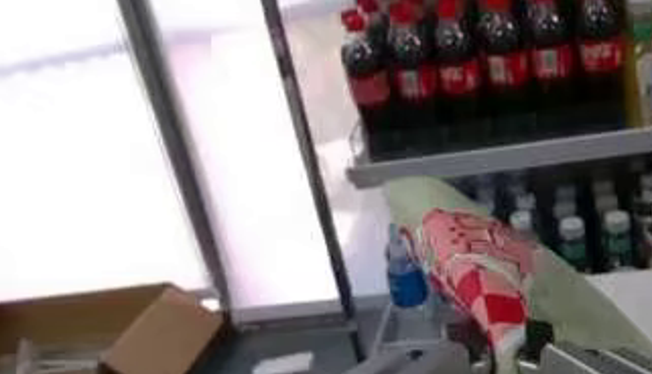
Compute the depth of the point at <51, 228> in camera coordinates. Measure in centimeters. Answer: 216.6
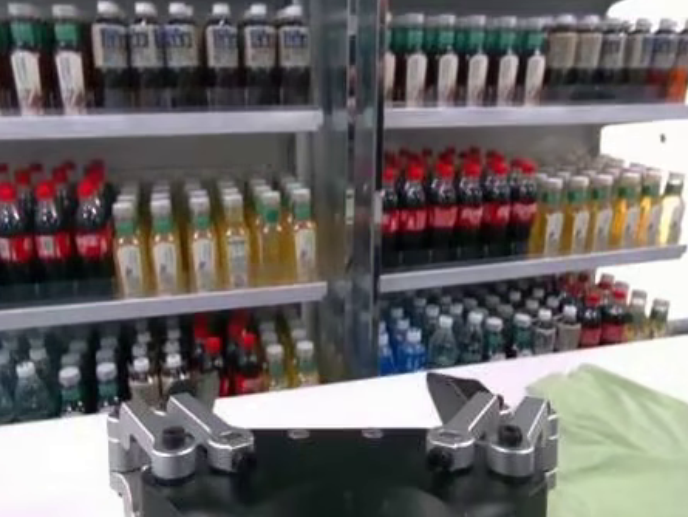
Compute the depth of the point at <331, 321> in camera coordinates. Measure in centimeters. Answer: 110.0
